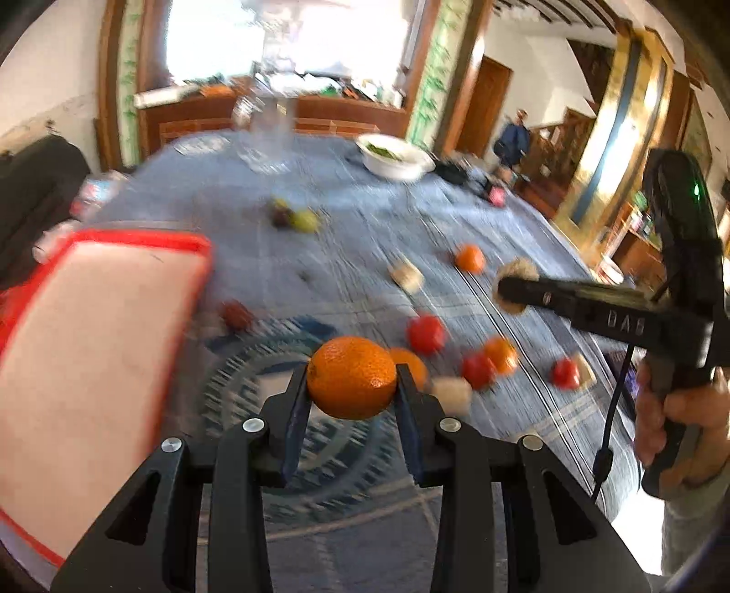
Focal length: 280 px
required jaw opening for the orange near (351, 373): 0.034 meters
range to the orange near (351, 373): 0.097 meters
